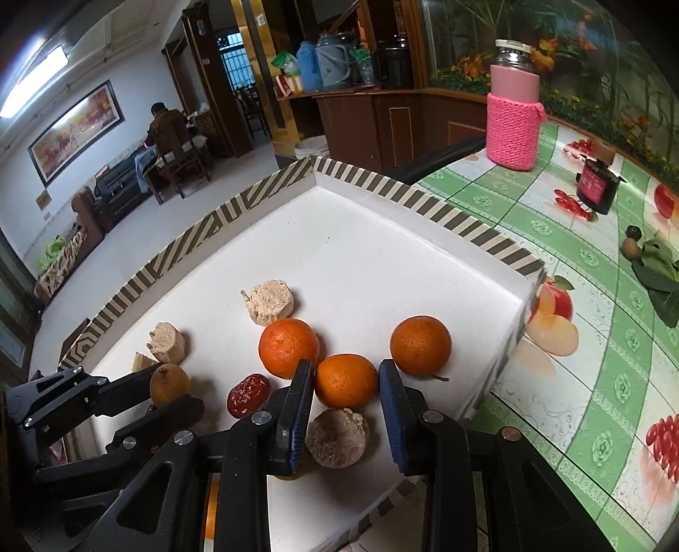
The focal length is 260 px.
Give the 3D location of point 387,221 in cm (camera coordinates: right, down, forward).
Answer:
(3.7, -6.5, 20.0)

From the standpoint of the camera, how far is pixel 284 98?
132.1 cm

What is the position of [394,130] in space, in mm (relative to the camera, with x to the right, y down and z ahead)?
(263, -864, 1093)

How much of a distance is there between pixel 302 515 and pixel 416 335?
106mm

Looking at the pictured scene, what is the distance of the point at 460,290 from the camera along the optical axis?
158mm

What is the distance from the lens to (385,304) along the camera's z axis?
161 millimetres

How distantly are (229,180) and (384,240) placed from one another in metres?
2.791

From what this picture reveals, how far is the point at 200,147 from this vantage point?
7.571 feet

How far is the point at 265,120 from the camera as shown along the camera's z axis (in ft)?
10.436

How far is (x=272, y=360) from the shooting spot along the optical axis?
12.6 cm

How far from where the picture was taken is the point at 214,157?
309.6 centimetres

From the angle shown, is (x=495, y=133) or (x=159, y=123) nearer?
(x=495, y=133)

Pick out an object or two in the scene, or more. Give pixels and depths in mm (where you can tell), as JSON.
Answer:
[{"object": "beige chunk", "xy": [336, 437], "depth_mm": 103}, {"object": "small orange", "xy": [346, 381], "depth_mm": 106}, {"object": "small dark jar", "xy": [596, 191]}, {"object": "pink-sleeved jar", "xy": [514, 115], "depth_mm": 204}, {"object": "green tablecloth", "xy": [603, 340]}]

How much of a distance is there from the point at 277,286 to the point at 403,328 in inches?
3.24

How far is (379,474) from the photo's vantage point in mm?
105

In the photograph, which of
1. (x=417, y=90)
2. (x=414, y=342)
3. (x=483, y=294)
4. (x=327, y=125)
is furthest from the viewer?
(x=327, y=125)

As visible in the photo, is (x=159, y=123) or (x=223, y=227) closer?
(x=223, y=227)

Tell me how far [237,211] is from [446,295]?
0.179m
